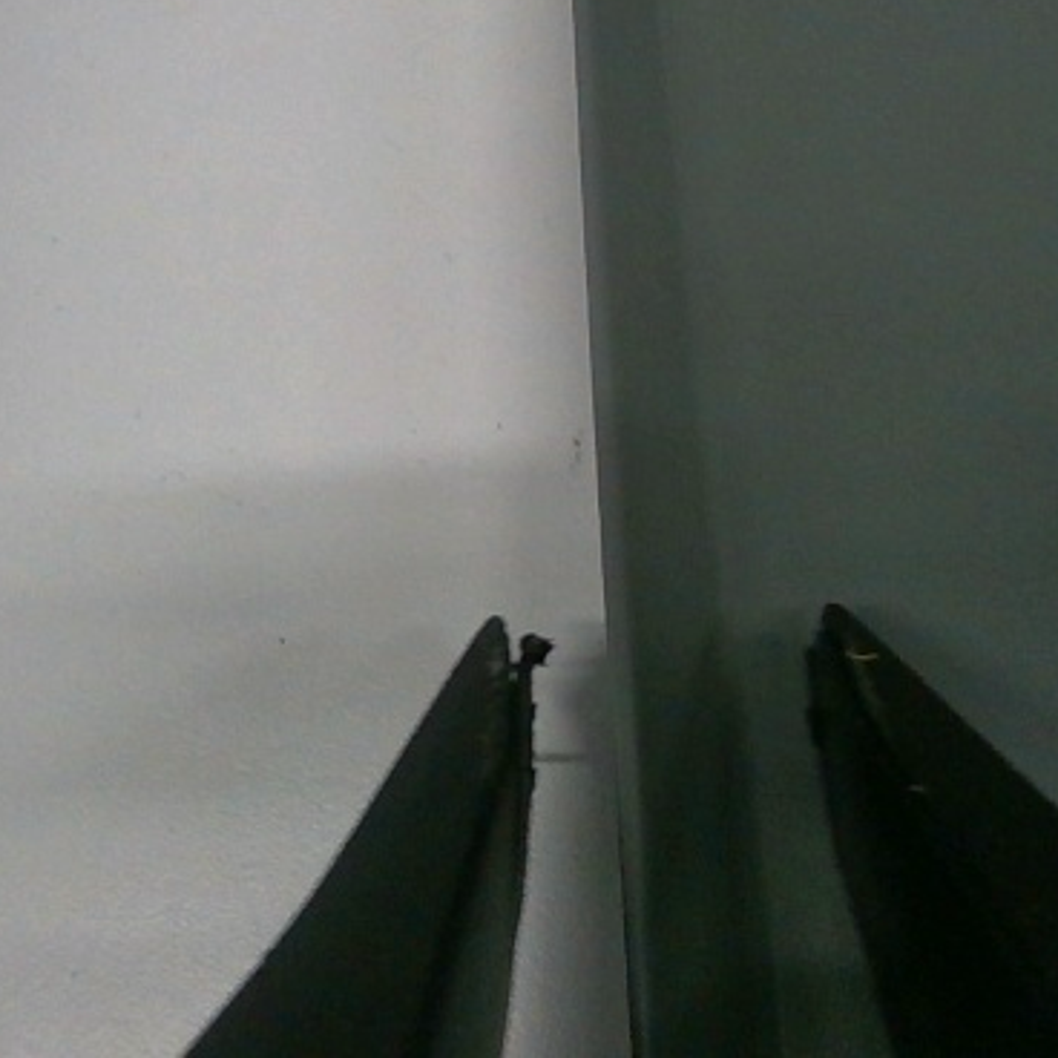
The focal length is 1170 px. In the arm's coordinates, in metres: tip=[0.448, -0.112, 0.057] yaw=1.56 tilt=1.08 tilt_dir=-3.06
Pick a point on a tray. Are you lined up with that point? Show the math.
Tray: at (1047, 254)
Going straight down, the gripper lands at: (649, 649)
Gap right in the picture ~ 0.044 m
Gap up in the picture ~ 0.040 m
Picture right, in the arm's axes = (cos(yaw), sin(yaw)) = (cos(1.56), sin(1.56)) = (0.011, 1.000)
Picture up, in the arm's axes = (-sin(yaw), cos(yaw)) = (-1.000, 0.011)
Move = gap right * picture right + gap up * picture up = 0.044 * (0.011, 1.000) + 0.040 * (-1.000, 0.011) = (-0.040, 0.044) m
New position = tip + move = (0.448, -0.112) + (-0.040, 0.044) = (0.408, -0.068) m
Distance to move = sqrt((-0.040)**2 + 0.044**2) = 0.059 m
Lined up (within 0.02 m)? 0.059 >= 0.02, so no
